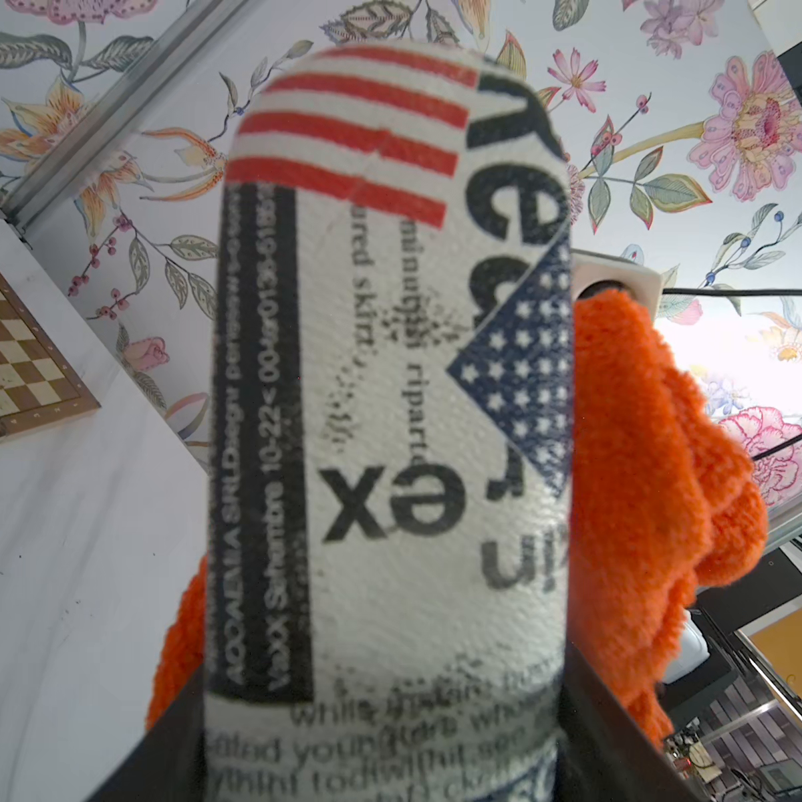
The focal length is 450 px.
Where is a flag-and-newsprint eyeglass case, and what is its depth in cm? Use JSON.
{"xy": [383, 416], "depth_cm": 6.2}
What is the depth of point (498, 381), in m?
0.07
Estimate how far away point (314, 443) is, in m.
0.06
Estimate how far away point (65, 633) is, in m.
0.38
